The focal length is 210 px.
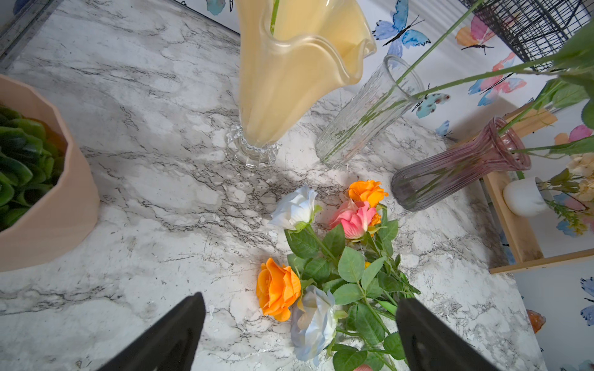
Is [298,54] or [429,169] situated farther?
[429,169]

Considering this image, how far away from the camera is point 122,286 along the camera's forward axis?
23.1 centimetres

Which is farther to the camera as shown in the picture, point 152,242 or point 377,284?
point 377,284

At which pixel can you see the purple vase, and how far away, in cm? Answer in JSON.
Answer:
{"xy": [450, 167], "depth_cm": 38.6}

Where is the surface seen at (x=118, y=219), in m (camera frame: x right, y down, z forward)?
(-0.217, 0.034, 0.249)

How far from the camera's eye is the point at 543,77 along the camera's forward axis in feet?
1.846

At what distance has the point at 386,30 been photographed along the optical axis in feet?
1.522

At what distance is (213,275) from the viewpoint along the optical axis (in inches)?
10.64

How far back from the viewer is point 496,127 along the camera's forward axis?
335 millimetres

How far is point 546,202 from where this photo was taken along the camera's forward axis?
20.31 inches

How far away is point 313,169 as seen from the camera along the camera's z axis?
40.4 cm

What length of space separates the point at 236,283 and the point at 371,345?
22.0cm

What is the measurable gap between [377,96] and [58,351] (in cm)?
45.1

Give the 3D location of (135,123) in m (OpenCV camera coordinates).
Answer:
(-0.232, -0.088, 0.294)

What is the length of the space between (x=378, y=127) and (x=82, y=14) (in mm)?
483

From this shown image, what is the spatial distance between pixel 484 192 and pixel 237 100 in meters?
0.804

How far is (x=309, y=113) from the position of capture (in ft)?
1.519

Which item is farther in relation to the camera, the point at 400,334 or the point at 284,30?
the point at 284,30
